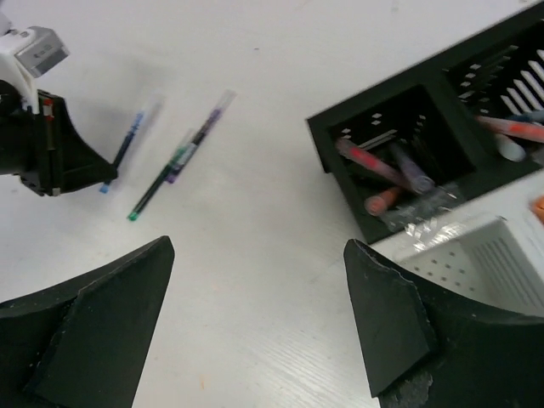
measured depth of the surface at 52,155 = 325 millimeters.
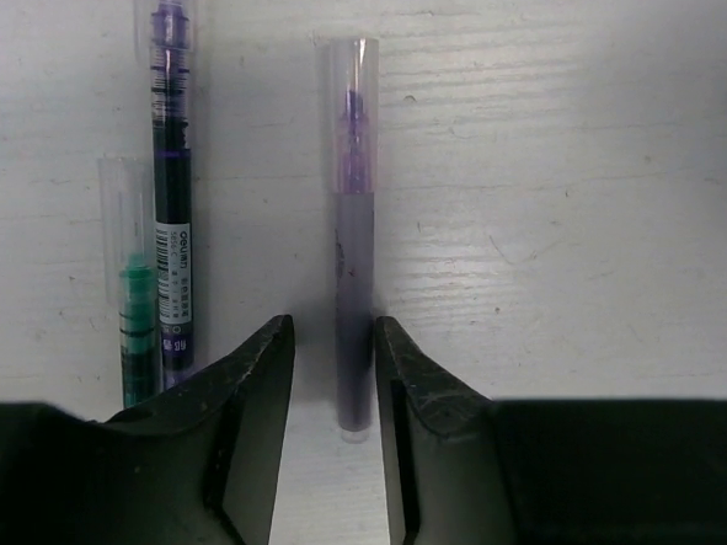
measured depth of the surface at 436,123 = 134 millimeters.
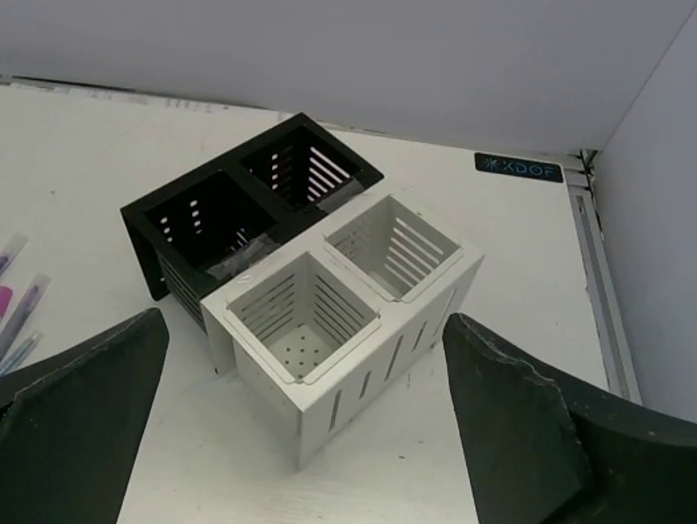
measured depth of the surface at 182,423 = 430 millimeters.
